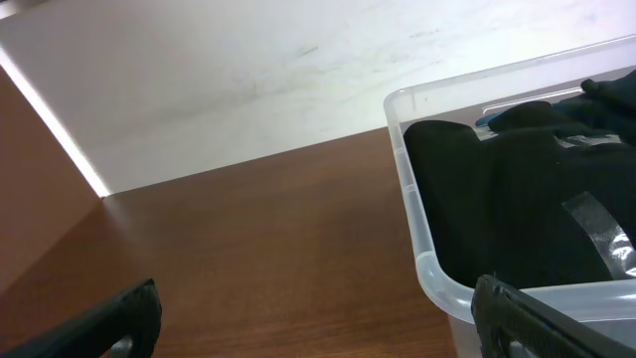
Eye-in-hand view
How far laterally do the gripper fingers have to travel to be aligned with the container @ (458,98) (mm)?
Right: 150 millimeters.
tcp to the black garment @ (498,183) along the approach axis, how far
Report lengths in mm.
94 millimeters.
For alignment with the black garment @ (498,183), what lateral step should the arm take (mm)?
Right: 103 millimeters.
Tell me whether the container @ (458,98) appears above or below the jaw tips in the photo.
Above.
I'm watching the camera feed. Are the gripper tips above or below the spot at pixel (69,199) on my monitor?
Below.
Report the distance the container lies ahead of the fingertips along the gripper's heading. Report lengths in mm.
277 millimeters.
